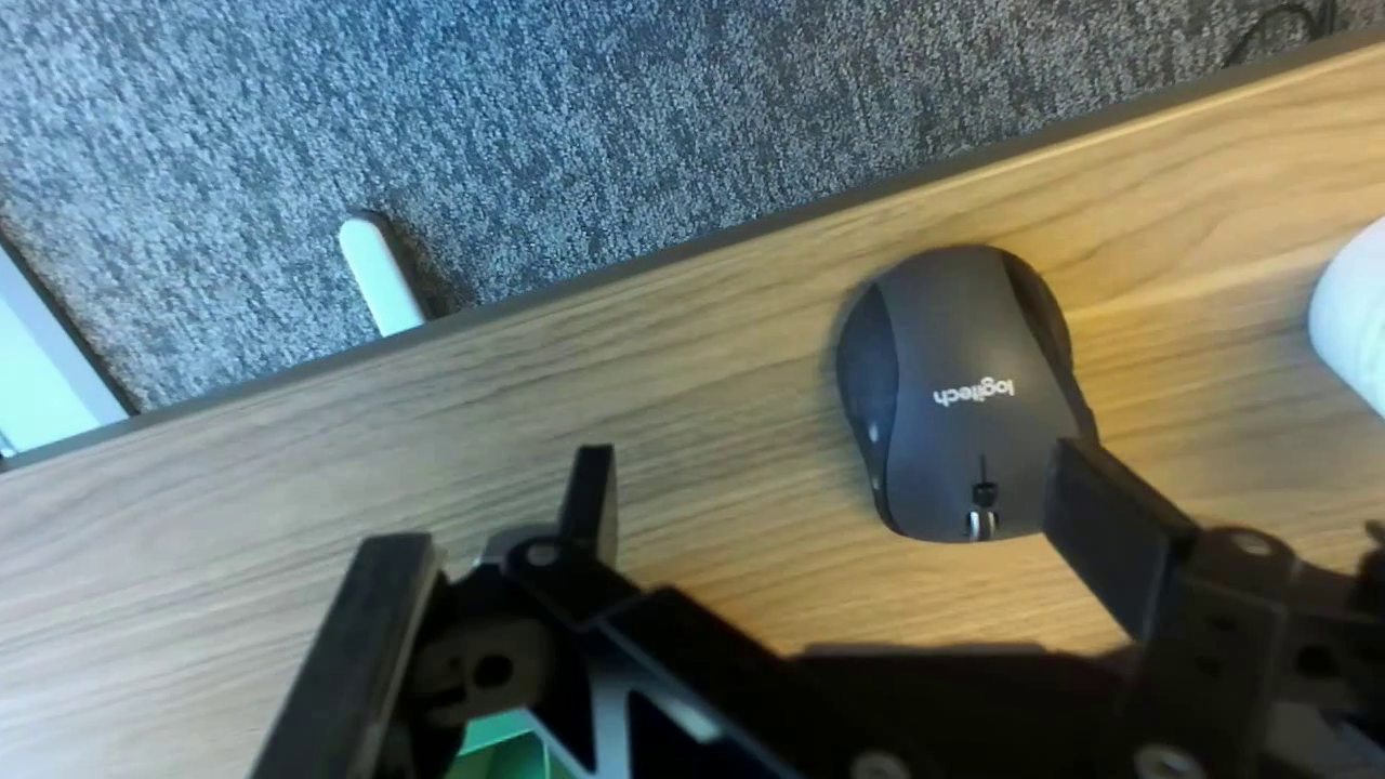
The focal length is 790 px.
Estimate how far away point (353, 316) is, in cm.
111.2
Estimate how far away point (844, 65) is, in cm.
91.1
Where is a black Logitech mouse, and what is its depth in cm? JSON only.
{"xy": [959, 391], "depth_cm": 20.5}
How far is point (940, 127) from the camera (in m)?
0.934
